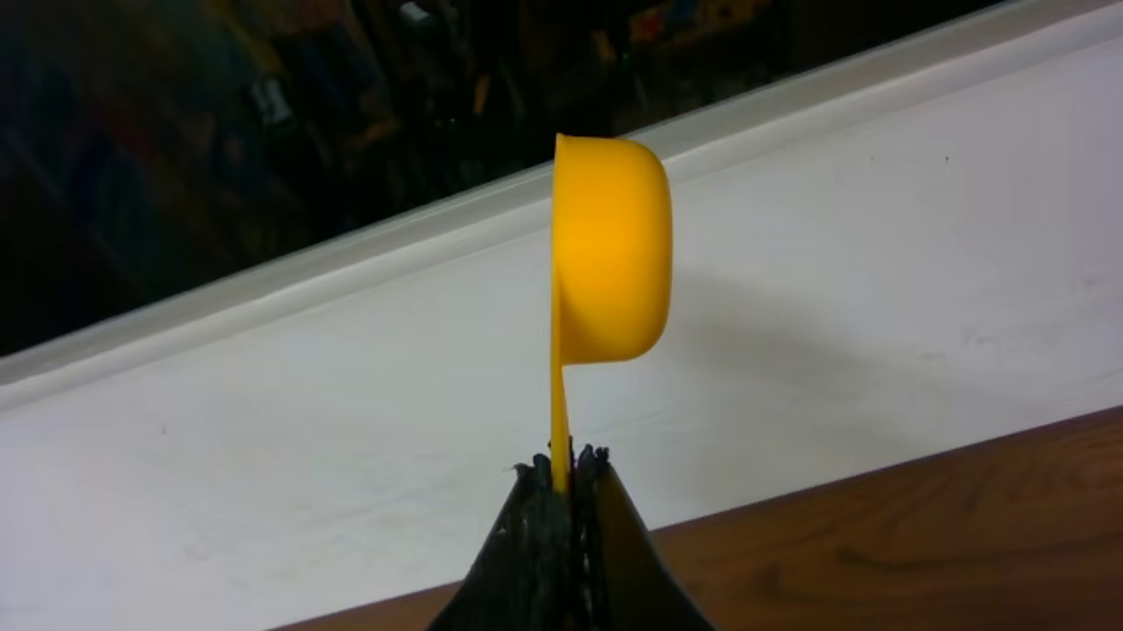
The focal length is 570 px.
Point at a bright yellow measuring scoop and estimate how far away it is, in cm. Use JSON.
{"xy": [609, 176], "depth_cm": 11.2}
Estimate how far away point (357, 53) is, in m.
1.183
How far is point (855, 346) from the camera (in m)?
0.467
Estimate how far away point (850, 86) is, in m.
0.372
